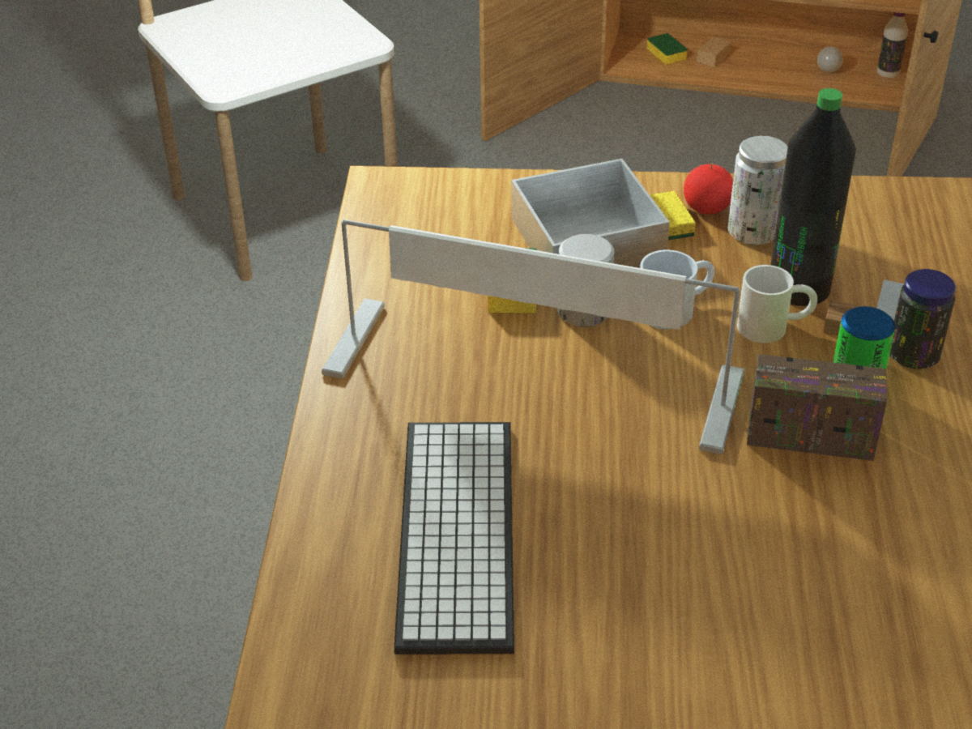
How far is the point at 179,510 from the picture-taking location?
2701 mm

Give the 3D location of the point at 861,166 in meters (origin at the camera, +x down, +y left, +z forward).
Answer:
(-0.484, -0.918, 3.556)

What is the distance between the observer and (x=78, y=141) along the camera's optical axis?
12.084 feet

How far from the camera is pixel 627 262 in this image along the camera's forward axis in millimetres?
2093

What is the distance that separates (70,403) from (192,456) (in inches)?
12.21

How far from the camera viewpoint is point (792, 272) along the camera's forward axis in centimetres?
200.1

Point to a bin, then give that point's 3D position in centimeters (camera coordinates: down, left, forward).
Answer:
(590, 211), at (-23.3, -15.8, 220.8)

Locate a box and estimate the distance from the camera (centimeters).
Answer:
(816, 407), 175.8 centimeters

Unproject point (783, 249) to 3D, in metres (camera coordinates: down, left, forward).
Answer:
(-0.157, -0.408, 1.992)

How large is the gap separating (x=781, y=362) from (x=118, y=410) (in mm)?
1575

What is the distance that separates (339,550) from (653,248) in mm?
688

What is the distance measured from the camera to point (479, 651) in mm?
1573

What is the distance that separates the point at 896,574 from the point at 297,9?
6.802ft

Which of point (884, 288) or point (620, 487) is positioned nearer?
point (620, 487)

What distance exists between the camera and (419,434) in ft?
5.971

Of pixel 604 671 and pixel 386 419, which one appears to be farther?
pixel 386 419

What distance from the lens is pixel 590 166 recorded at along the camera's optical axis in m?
2.182

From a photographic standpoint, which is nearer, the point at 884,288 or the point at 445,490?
the point at 445,490

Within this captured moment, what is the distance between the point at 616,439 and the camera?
1.831 metres
